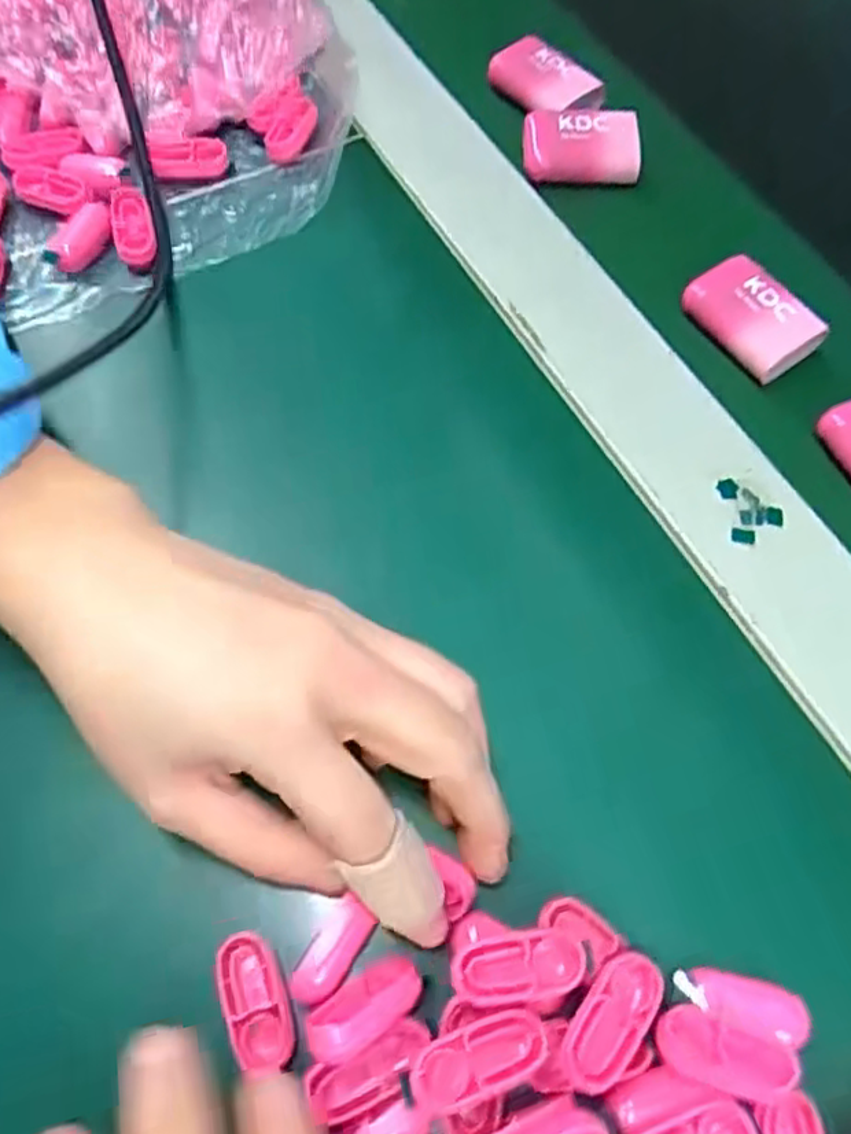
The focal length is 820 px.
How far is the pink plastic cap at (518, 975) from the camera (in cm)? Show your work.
Edge pixels: (450, 969), (586, 969)
Real size: about 3.5 cm
Size in pixels = 586 - 450 = 136 px
Depth = focal length * real size / size in pixels = 820 * 3.5 / 136 = 21.1 cm
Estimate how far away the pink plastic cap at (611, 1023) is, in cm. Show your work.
Edge pixels: (649, 958), (573, 1090)
Real size: about 3.8 cm
Size in pixels = sqrt((649 - 573)^2 + (1090 - 958)^2) = 152 px
Depth = focal length * real size / size in pixels = 820 * 3.8 / 152 = 20.5 cm
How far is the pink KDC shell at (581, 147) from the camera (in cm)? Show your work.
Edge pixels: (522, 147), (640, 147)
Real size: about 5.3 cm
Size in pixels = 640 - 522 = 118 px
Depth = focal length * real size / size in pixels = 820 * 5.3 / 118 = 36.8 cm
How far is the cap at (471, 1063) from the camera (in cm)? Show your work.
Edge pixels: (412, 1095), (546, 1033)
Real size: about 3.7 cm
Size in pixels = sqrt((546 - 412)^2 + (1095 - 1033)^2) = 148 px
Depth = focal length * real size / size in pixels = 820 * 3.7 / 148 = 20.5 cm
